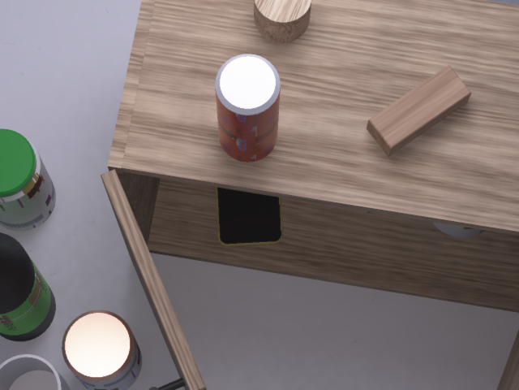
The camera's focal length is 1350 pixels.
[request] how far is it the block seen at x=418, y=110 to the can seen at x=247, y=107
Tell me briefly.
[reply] That's roughly 0.19 m.
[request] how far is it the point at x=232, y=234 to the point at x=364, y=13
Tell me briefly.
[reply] That's roughly 0.35 m.
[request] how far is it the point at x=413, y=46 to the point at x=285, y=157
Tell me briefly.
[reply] That's roughly 0.16 m.
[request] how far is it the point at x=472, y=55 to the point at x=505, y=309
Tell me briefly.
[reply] That's roughly 0.36 m.
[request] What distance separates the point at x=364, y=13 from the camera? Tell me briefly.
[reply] The point at x=364, y=13 sits about 1.26 m away.
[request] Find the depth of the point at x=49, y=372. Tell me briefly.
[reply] The camera is 1.47 m from the point at x=49, y=372.
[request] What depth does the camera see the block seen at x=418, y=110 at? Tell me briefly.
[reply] That's 1.20 m.
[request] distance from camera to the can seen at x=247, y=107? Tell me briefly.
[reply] Estimated at 1.09 m.
